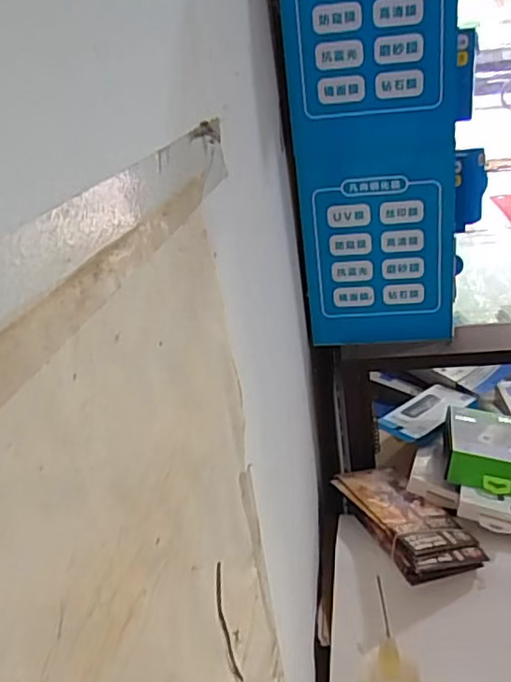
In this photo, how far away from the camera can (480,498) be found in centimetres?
87.5

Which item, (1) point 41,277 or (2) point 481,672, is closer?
(1) point 41,277

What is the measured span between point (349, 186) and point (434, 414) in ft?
1.491

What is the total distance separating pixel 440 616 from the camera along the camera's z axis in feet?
2.743

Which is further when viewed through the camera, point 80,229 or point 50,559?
point 80,229

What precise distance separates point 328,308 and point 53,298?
0.738 meters

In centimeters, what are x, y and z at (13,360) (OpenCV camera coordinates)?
(-7.4, 0.6, 19.1)

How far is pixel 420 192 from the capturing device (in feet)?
2.738

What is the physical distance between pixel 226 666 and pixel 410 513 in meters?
0.563

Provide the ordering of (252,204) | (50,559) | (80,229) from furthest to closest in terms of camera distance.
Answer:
(252,204), (80,229), (50,559)

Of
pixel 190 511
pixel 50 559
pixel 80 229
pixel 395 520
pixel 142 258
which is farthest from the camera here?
pixel 395 520

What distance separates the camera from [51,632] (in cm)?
20.2

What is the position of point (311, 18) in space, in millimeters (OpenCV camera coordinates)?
(70, -405, 745)

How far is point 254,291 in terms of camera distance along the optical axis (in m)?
0.864

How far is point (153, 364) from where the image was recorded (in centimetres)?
30.3

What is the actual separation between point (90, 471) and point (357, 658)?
27.67 inches

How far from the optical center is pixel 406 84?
2.550 feet

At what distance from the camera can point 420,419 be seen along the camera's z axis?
1060mm

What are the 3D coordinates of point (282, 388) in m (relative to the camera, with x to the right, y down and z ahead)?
(0.042, 0.072, 0.935)

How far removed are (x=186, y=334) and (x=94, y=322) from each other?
11.1cm

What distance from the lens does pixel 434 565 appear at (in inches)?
31.35

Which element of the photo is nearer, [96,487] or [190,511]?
[96,487]

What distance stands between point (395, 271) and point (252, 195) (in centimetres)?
25.8
